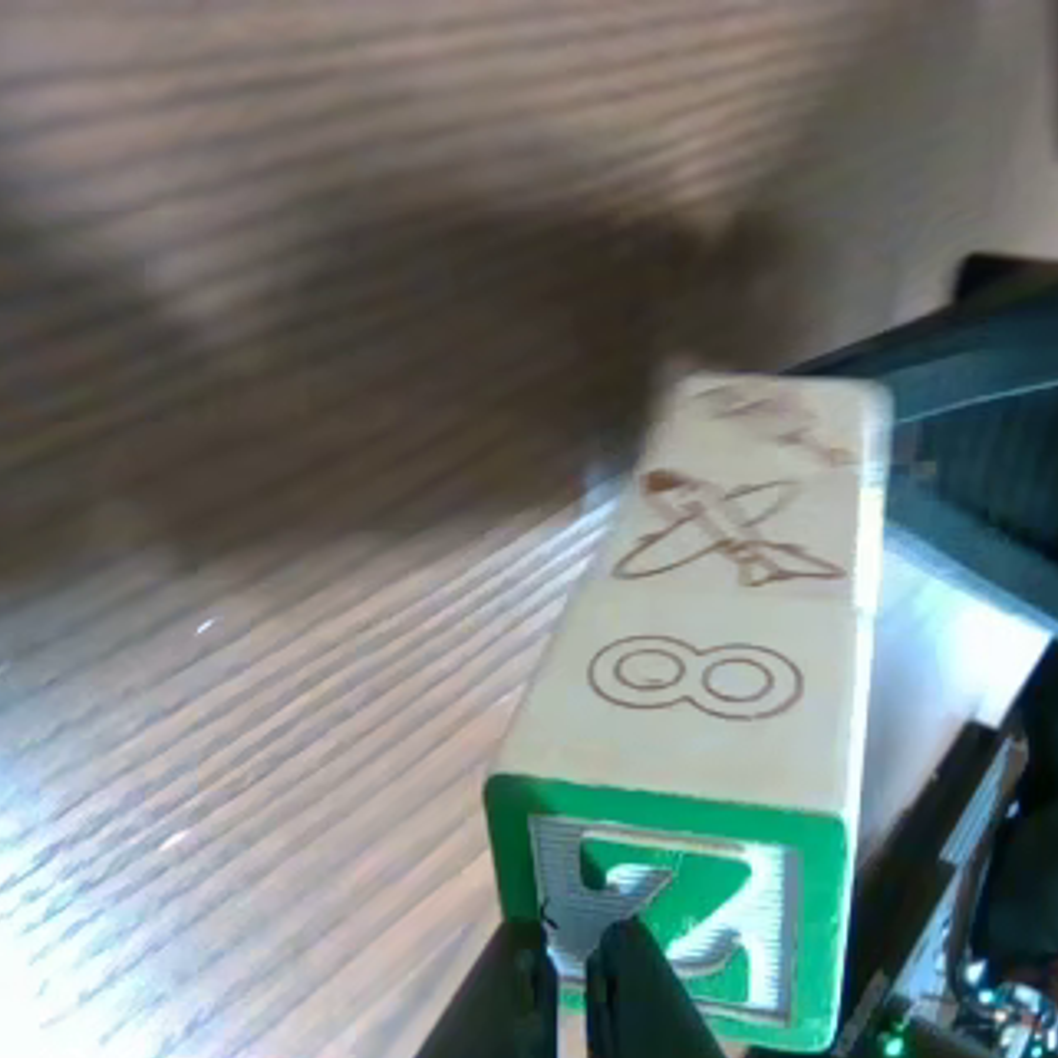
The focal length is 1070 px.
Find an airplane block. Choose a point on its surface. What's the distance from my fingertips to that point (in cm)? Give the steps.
Where the fingertips would meet: at (563, 973), depth ≈ 9.5 cm
Airplane block: at (674, 786), depth ≈ 8.8 cm
Ahead = object depth - fingertip depth = 8.8 - 9.5 = -0.7 cm
Right of the fingertips ≈ 0.9 cm
Down from the fingertips ≈ -1.8 cm
Distance = √(ahead² + right² + down²) = √((-0.7)² + 0.9² + (-1.8)²) = 2.1 cm
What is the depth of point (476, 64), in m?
0.12
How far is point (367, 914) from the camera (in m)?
0.15
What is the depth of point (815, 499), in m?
0.13
